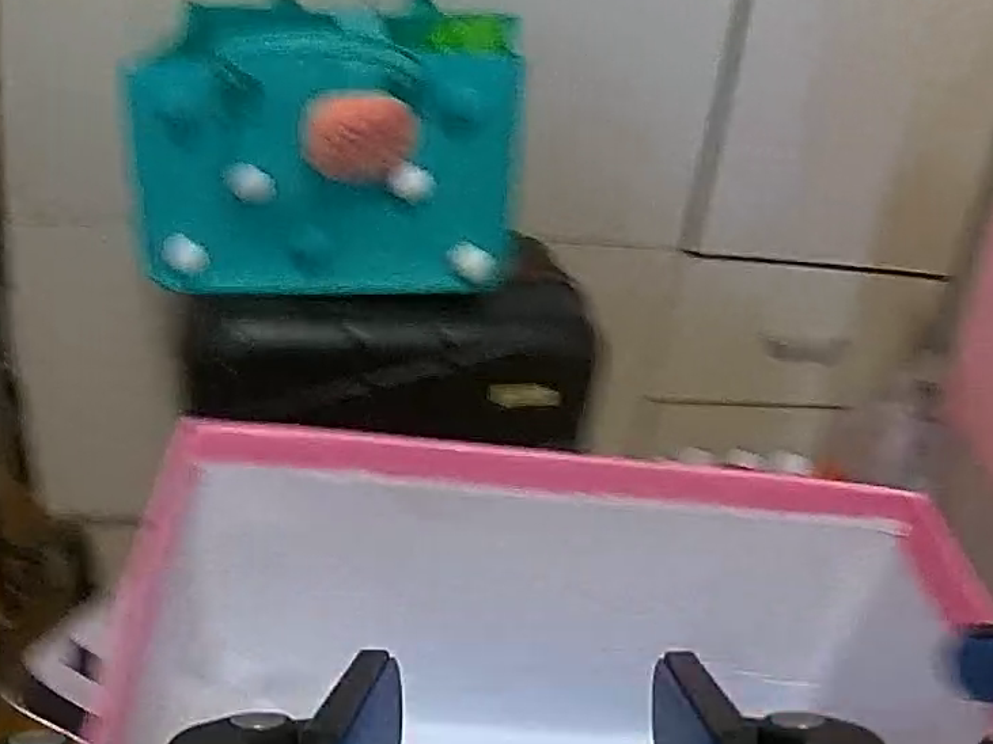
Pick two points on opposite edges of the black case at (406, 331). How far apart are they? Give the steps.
Real span ≈ 34.3 cm
Opposite edges: (186, 312), (599, 348)
Span in pixels = √((599 - 186)² + (348 - 312)²) = 415 px
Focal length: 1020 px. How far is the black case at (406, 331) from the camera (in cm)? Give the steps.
Depth = focal length × real span / span in pixels = 1020 × 34.3 / 415 = 84.3 cm
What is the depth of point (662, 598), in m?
0.283
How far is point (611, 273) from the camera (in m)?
1.044
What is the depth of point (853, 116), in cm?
98.1
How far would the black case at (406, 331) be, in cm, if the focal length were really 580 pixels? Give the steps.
Depth = focal length × real span / span in pixels = 580 × 34.3 / 415 = 47.9 cm
